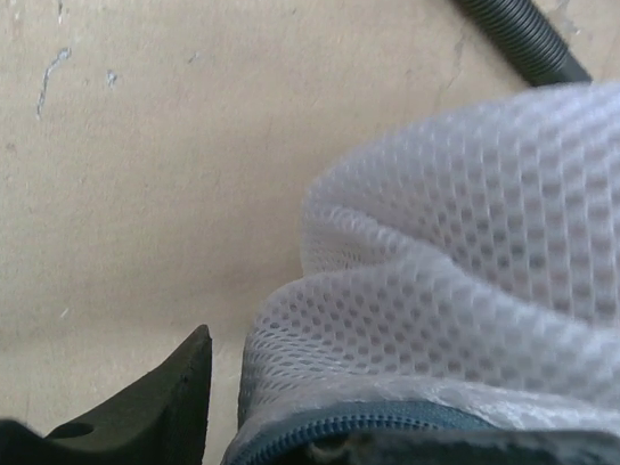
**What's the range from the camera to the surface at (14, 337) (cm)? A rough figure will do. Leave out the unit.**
19

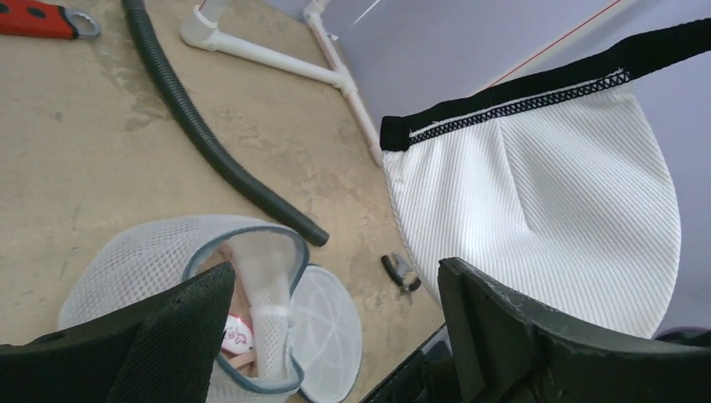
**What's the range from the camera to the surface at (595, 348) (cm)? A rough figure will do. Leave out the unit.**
6

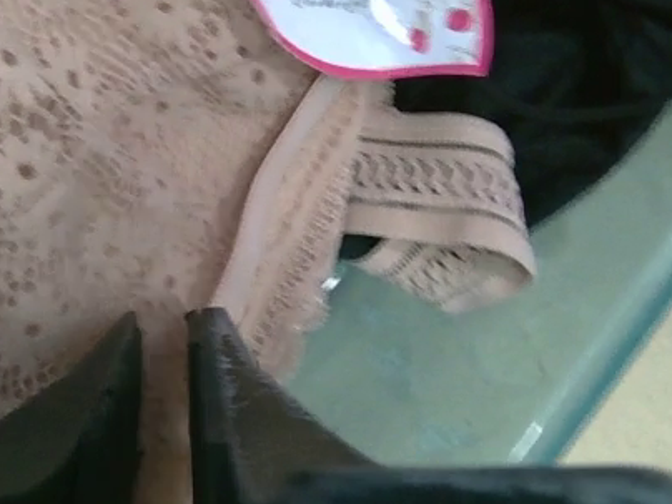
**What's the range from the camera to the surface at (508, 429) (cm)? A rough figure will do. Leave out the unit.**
28

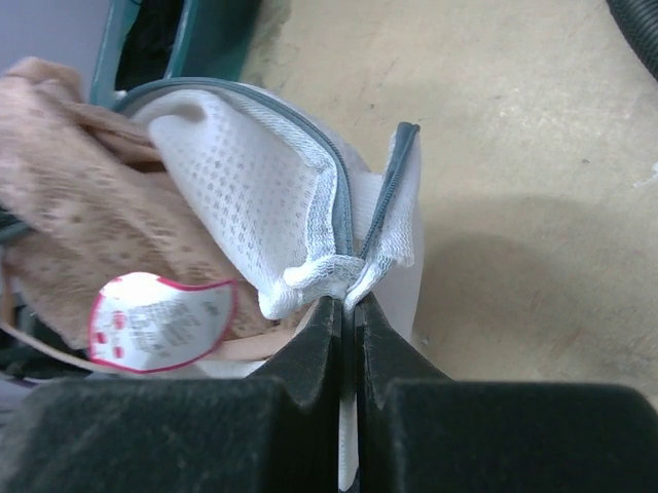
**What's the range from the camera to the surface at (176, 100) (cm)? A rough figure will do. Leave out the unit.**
16

